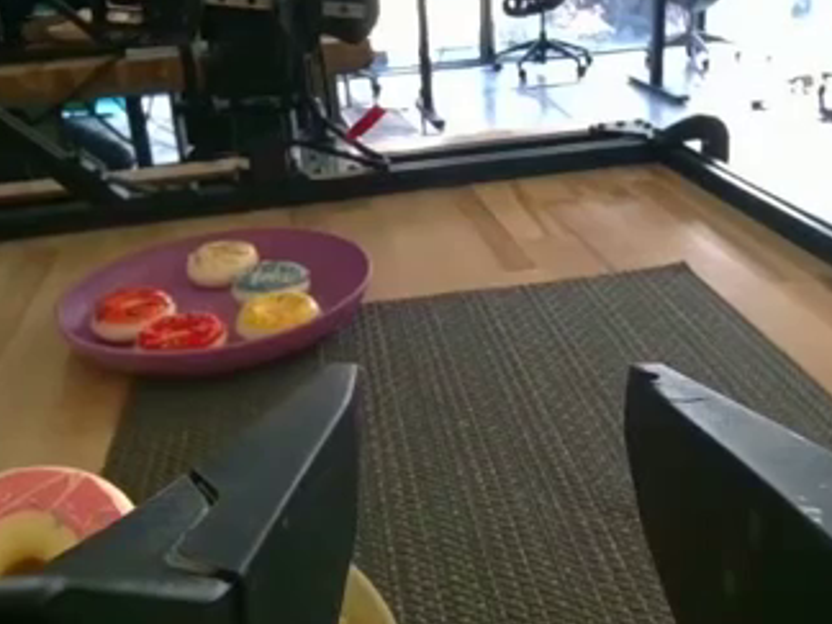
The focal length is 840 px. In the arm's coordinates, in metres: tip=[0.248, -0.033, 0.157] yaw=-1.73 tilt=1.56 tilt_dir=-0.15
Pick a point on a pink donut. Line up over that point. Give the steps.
Pink donut: at (11, 525)
Spot straight below the gripper: below the image
Gap right in the image ≈ -0.167 m
Gap up in the image ≈ 0.138 m
Image right, in the arm's axes = (cos(yaw), sin(yaw)) = (cos(-1.73), sin(-1.73)) = (-0.159, -0.987)
Image up, in the arm's axes = (-sin(yaw), cos(yaw)) = (0.987, -0.159)
Move = gap right × image right + gap up × image up = -0.167 × (-0.159, -0.987) + 0.138 × (0.987, -0.159) = (0.163, 0.143) m
Target = tip + move = (0.248, -0.033) + (0.163, 0.143) = (0.411, 0.110) m
Distance to move = √(0.163² + 0.143²) = 0.217 m
Lined up already (within 0.02 m)? 0.217 ≥ 0.02, so no
